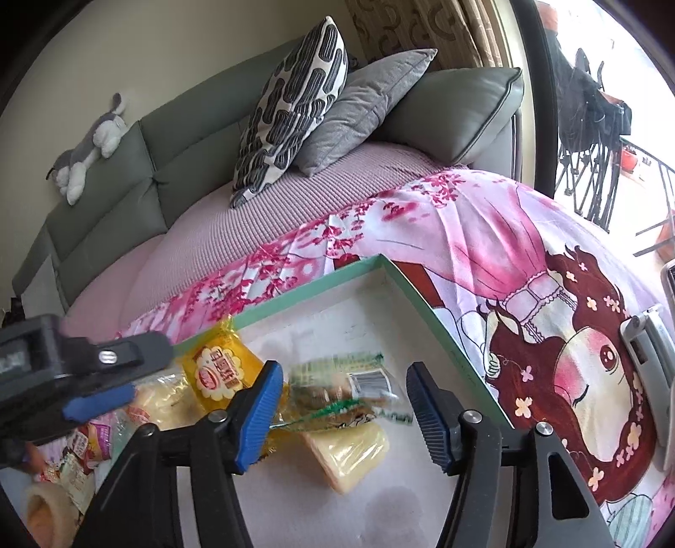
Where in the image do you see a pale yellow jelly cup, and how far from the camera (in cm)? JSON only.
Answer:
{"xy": [350, 451], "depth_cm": 10.6}

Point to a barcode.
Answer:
[371,383]

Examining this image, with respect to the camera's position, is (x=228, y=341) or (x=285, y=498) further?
(x=228, y=341)

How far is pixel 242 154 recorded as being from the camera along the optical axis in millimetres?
446

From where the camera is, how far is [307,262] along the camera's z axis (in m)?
0.279

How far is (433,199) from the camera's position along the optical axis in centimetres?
29.0

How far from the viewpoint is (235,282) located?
0.299 m

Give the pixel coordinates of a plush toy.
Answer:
(89, 148)

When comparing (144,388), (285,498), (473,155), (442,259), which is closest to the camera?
(285,498)

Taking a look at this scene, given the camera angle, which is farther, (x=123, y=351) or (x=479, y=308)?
(x=479, y=308)

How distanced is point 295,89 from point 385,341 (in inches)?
16.70

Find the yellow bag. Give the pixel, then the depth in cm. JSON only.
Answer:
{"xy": [222, 371], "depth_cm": 15.1}

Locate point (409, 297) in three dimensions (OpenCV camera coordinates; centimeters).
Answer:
(4.7, 0.0, 18.1)

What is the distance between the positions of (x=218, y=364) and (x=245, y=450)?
0.353ft

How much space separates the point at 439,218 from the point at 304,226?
0.583ft

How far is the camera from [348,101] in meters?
0.405

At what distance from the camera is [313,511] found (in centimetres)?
11.0

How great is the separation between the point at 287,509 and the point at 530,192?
16.05 inches

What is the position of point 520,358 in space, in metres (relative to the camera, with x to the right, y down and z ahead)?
(0.115, 0.040, 0.136)

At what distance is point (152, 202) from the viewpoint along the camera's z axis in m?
0.743

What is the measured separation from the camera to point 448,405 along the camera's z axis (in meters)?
0.076
